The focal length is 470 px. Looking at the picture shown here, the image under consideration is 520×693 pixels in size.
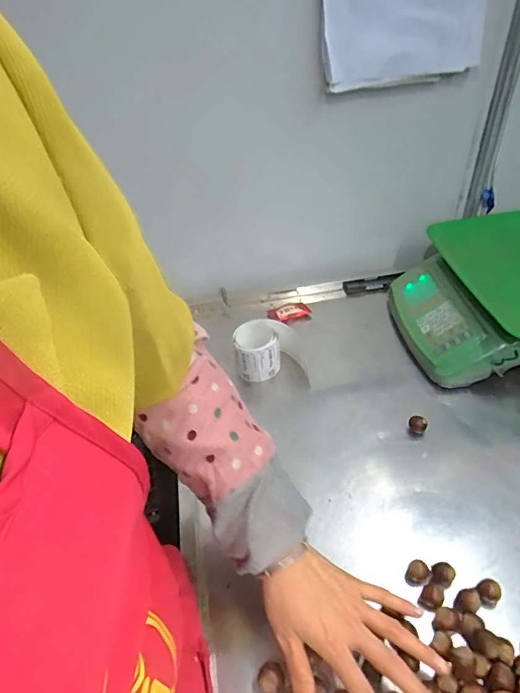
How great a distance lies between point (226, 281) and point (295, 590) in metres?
0.653

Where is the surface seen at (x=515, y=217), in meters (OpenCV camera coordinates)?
(0.423, -0.213, 0.769)

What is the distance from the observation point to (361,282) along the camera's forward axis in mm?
853

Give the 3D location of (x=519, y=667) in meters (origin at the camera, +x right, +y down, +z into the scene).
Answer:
(0.231, 0.286, 0.415)

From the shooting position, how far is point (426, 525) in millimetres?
535

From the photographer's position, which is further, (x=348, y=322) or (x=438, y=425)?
(x=348, y=322)

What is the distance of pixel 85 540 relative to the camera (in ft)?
0.576

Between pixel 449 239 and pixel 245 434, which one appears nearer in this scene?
pixel 245 434

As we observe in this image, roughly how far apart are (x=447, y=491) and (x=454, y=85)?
545mm

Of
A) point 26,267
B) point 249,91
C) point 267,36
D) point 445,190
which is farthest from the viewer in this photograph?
point 445,190

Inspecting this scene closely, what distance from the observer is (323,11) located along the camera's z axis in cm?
55.0

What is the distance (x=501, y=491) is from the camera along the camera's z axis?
1.827 feet

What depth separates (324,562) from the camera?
456 millimetres

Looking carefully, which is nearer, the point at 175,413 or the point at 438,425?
the point at 175,413

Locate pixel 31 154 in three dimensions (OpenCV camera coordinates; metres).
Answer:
(-0.097, -0.081, 0.197)

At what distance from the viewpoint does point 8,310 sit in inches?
6.68

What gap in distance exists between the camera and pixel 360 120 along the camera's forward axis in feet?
2.172

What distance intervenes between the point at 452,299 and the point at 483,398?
153mm

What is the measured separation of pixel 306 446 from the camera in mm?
624

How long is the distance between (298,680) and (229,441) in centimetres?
21.2

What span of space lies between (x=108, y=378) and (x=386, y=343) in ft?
2.018

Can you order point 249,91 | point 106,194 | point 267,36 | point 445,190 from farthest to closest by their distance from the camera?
point 445,190
point 249,91
point 267,36
point 106,194

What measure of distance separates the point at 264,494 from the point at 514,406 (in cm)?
42.8
